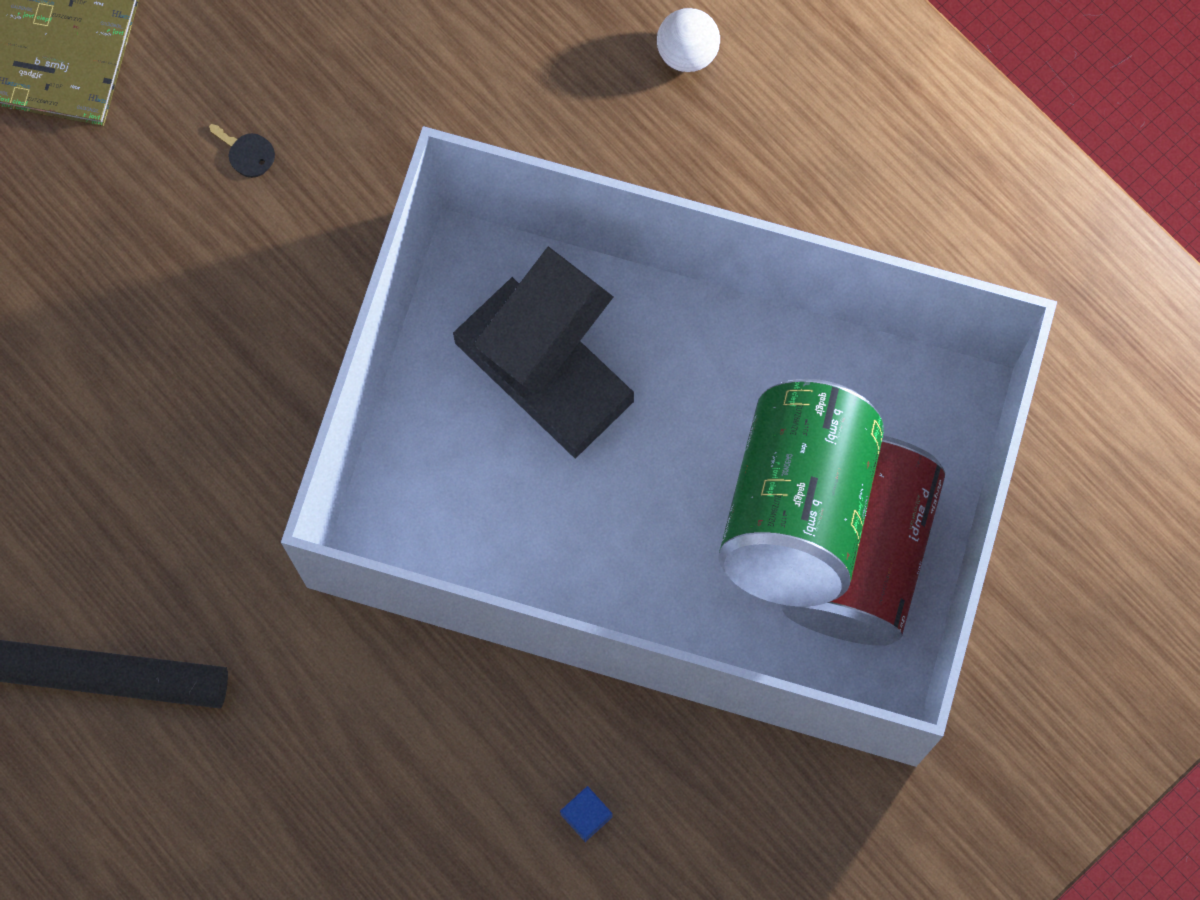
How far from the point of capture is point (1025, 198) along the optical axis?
60.05 inches

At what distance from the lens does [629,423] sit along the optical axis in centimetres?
148.4

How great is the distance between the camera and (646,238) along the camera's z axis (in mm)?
1465

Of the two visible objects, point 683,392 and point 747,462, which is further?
point 683,392

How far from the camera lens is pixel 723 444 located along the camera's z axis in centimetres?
148.0

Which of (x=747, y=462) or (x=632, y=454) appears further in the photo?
(x=632, y=454)

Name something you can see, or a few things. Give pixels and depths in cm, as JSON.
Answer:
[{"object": "key", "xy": [247, 152], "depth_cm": 153.2}, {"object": "ball", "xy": [688, 40], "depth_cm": 151.4}]

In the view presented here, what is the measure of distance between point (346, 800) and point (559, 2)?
0.529m

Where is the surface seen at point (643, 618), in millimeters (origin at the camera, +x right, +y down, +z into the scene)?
(26, 101, 1452)

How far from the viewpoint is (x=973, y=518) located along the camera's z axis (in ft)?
4.814

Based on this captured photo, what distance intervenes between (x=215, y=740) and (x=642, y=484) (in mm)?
298

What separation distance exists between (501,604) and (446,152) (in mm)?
278

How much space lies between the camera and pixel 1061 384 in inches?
58.77

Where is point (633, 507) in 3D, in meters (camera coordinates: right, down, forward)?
(0.020, 0.035, 1.470)

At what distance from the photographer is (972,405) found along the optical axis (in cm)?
148.6

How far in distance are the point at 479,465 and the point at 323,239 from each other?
179 mm

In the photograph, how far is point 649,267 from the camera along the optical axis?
1.511 metres
